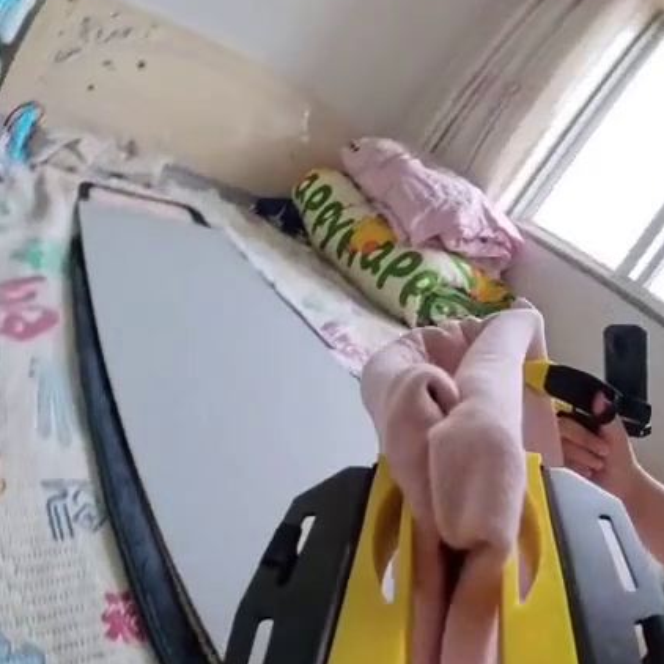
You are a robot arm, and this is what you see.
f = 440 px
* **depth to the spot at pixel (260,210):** 241.5cm
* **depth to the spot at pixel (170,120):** 215.3cm
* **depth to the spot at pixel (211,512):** 47.6cm
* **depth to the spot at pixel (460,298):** 188.0cm
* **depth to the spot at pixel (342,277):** 208.5cm
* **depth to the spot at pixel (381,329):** 160.3cm
